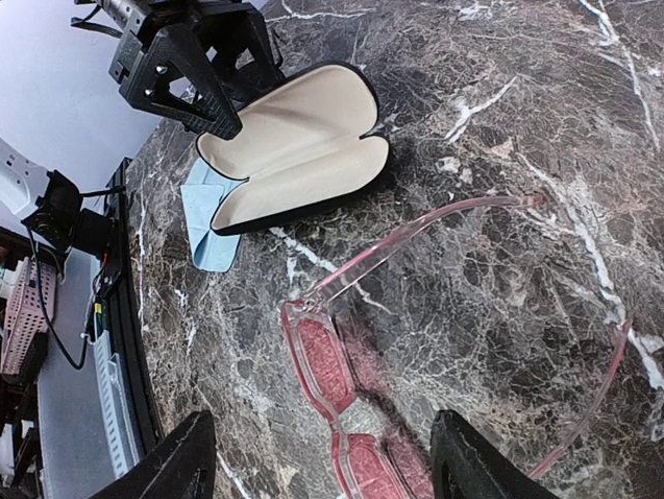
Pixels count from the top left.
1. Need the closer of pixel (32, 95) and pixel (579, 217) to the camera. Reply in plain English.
Between pixel (32, 95) and pixel (579, 217), the lens is nearest to pixel (579, 217).
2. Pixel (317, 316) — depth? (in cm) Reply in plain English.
From the lens, pixel (317, 316) is about 23 cm away.
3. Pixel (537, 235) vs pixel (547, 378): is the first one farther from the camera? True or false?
true
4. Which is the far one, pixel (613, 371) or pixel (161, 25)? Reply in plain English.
Of the pair pixel (613, 371) and pixel (161, 25), the one farther out is pixel (161, 25).
